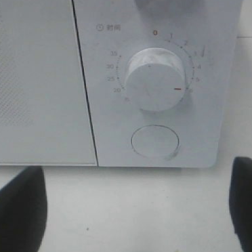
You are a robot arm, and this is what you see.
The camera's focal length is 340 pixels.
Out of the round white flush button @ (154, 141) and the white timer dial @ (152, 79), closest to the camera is the white timer dial.
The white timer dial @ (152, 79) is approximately 3 cm in width.
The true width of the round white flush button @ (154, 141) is 3 cm.
